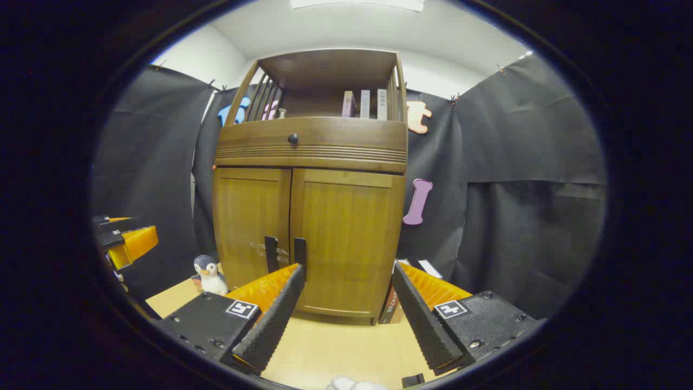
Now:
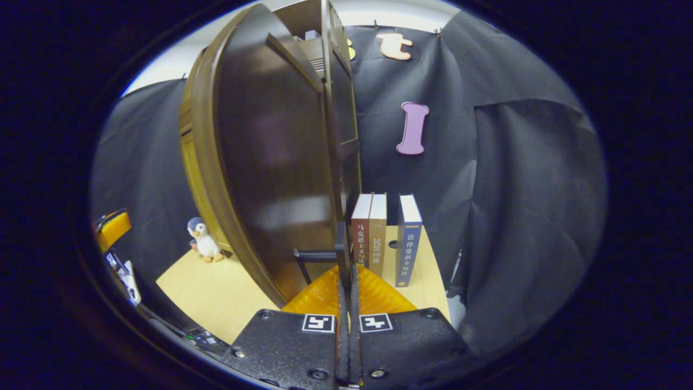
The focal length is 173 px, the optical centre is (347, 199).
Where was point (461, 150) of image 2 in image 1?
[451, 220]
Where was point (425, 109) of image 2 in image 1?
[430, 185]
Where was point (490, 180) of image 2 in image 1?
[474, 243]
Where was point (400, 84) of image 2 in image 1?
[414, 160]
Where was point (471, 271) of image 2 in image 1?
hidden
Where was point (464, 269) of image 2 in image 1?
hidden
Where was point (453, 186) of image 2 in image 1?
[441, 249]
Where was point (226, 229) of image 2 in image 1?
moved
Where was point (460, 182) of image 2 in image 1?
[448, 245]
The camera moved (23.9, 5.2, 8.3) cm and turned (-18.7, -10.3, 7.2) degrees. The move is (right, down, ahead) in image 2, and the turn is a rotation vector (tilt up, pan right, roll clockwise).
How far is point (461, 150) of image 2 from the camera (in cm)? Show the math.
In image 1: (451, 220)
Lens distortion: too large to triangulate
Estimated depth ≈ 75.7 cm
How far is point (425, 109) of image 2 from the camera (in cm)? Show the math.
In image 1: (430, 185)
Lens distortion: too large to triangulate
Estimated depth ≈ 71.2 cm
